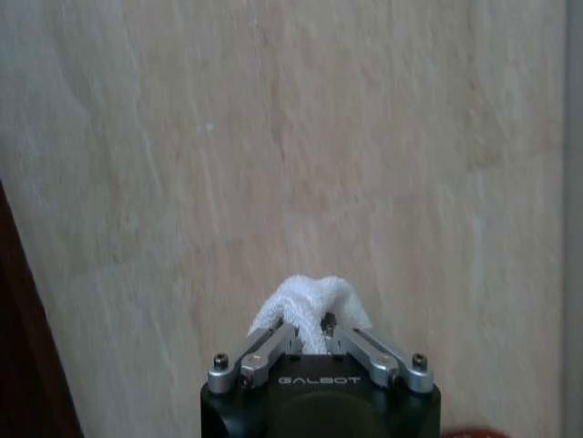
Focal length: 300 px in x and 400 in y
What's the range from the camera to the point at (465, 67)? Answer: 24.3 cm.
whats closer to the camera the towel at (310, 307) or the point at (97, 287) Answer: The towel at (310, 307).
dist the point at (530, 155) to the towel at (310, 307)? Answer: 22.9 cm.
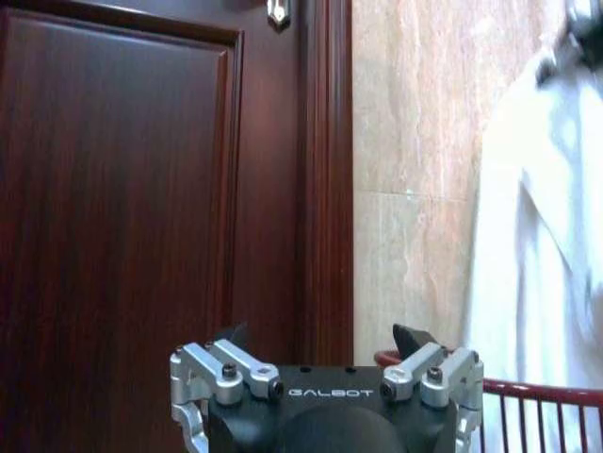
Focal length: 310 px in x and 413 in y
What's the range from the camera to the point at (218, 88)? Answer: 58.0 cm.
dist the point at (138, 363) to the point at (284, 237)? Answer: 28.5 cm.
